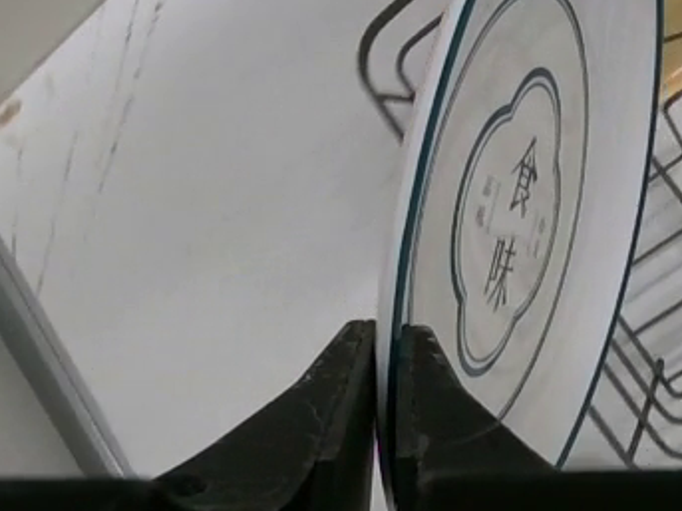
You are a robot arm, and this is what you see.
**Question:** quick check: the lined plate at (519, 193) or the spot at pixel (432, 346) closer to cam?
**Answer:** That would be the spot at pixel (432, 346).

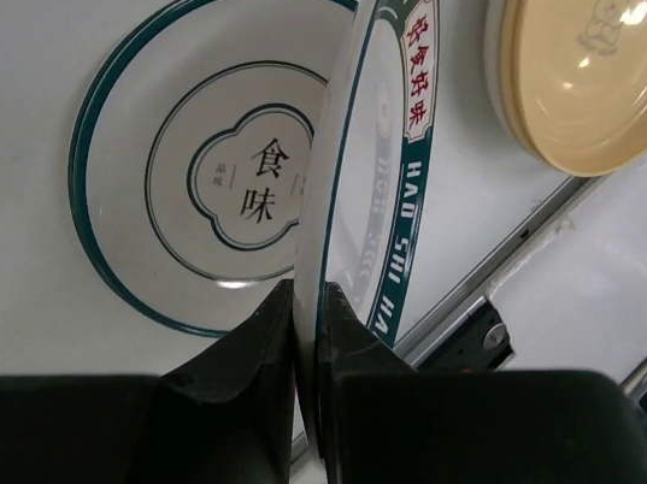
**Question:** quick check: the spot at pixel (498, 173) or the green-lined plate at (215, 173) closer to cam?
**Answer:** That would be the green-lined plate at (215, 173).

